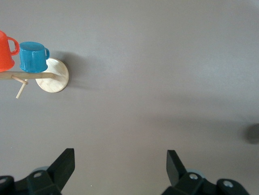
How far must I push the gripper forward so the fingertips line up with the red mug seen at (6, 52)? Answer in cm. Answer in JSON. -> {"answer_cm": 18.4}
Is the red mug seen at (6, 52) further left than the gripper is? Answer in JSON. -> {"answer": true}
